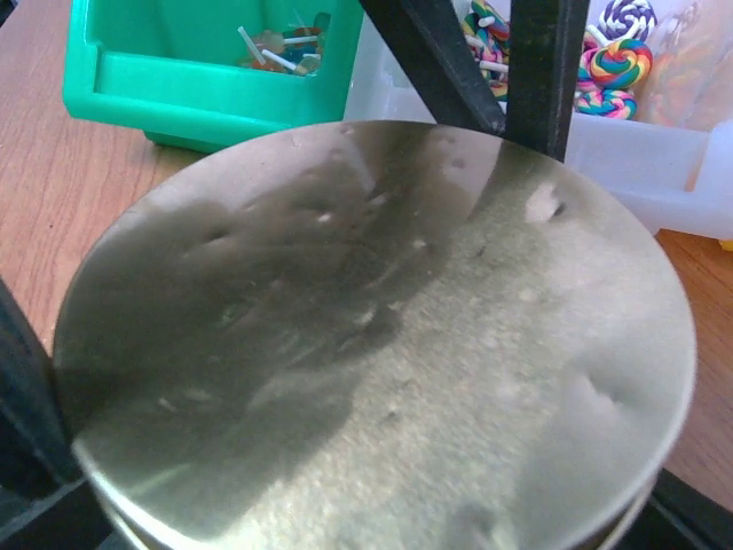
- more distant of point (219, 244) / point (399, 31): point (399, 31)
- point (294, 123) z distance from camera (millimetres): 153
- nearest pick (point (278, 205), point (50, 56)): point (278, 205)
- closer: point (647, 482) or point (285, 246): point (647, 482)
- point (219, 244) ↔ point (285, 246) distance (millimetres): 10
